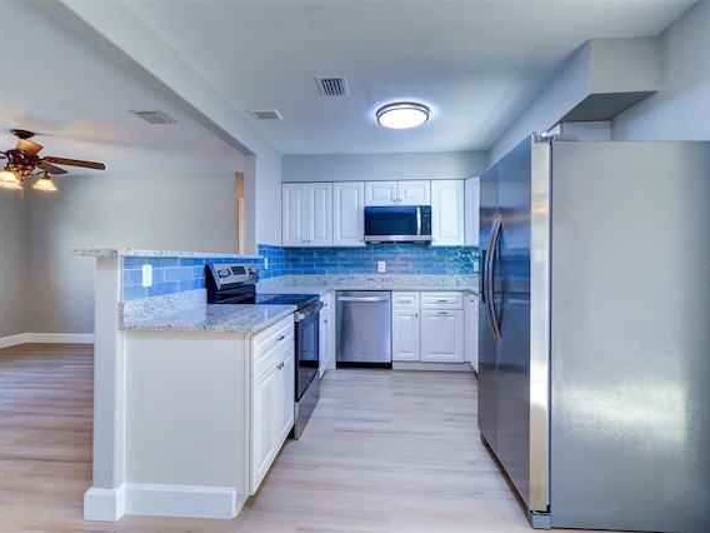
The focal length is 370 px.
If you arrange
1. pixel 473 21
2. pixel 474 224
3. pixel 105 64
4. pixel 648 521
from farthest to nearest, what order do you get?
pixel 474 224 → pixel 105 64 → pixel 473 21 → pixel 648 521

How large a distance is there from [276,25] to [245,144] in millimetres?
1523

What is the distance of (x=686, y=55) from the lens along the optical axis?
190cm

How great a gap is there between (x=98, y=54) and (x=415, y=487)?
3.13 meters

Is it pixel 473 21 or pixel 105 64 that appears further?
pixel 105 64

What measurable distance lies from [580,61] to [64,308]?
22.0 ft

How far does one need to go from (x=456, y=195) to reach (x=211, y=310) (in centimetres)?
319

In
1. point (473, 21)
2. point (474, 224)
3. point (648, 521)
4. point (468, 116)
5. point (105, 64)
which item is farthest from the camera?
point (474, 224)

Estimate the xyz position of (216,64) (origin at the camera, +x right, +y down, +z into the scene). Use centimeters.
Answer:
(-91, -133, 246)

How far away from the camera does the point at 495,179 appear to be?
7.10 feet

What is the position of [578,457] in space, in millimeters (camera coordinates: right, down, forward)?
(1001, 855, 1677)

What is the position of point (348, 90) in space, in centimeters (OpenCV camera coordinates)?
(-5, -132, 281)

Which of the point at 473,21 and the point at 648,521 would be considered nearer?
the point at 648,521

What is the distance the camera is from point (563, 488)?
5.53 feet

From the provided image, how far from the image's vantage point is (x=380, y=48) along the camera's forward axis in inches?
88.7

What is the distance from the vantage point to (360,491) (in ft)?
6.39

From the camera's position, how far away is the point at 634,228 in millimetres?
1652

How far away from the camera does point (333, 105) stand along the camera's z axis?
10.1 feet

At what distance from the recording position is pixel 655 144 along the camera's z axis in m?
1.65

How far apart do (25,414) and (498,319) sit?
3.57 m

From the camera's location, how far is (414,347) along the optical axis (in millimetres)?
4135

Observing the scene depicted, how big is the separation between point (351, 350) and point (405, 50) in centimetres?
296

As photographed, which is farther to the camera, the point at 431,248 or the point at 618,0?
the point at 431,248
